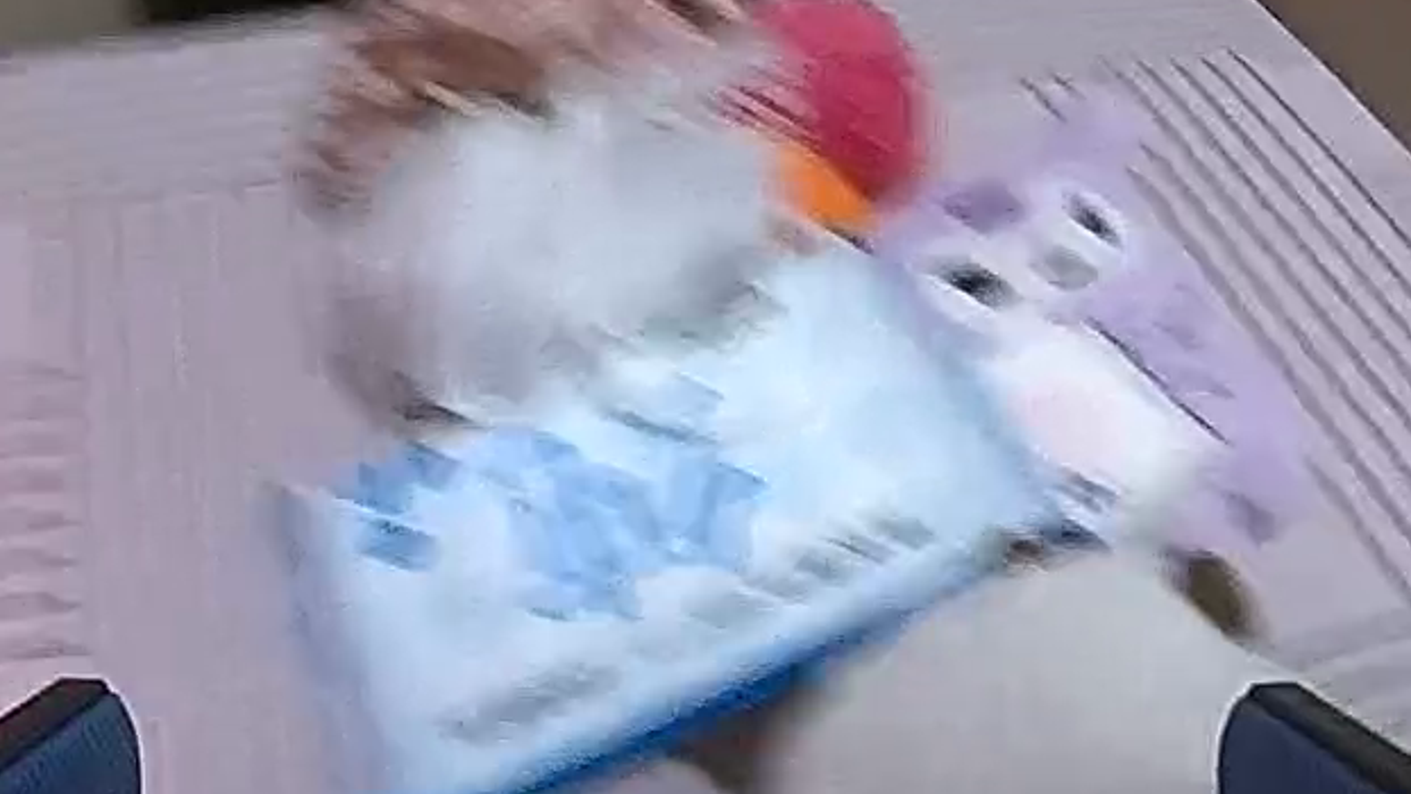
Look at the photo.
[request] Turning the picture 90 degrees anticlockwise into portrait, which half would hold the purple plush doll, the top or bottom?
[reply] Top.
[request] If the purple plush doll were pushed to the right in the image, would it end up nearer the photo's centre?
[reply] No.
